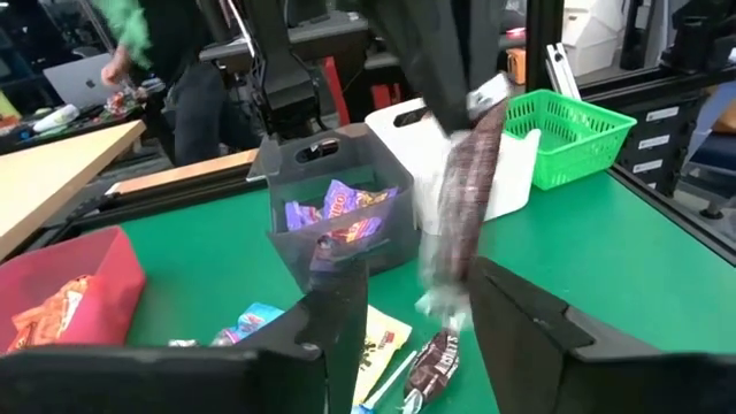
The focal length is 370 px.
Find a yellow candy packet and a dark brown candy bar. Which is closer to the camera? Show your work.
Yellow candy packet: at (386, 331), depth ≈ 28.8 cm
Dark brown candy bar: at (438, 360), depth ≈ 25.2 cm
Compare the depths: 25.2 < 28.8
Answer: dark brown candy bar
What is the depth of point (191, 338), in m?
0.34
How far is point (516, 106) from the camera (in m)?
0.50
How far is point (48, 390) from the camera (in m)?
0.04
